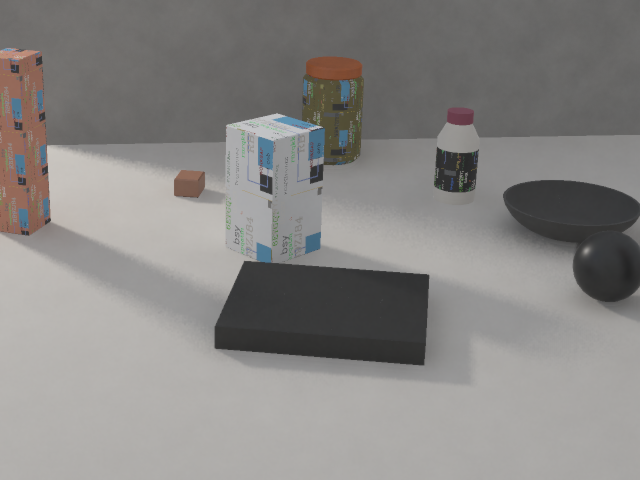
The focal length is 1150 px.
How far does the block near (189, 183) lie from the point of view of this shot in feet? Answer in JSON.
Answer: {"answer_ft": 4.3}
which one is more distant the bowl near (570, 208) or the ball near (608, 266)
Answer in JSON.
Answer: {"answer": "bowl"}
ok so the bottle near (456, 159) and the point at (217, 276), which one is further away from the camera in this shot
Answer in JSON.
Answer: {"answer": "bottle near (456, 159)"}
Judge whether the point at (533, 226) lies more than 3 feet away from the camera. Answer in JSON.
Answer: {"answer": true}
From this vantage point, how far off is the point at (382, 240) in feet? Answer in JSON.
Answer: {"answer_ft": 4.0}
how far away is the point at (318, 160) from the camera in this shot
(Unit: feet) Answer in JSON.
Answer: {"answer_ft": 3.7}
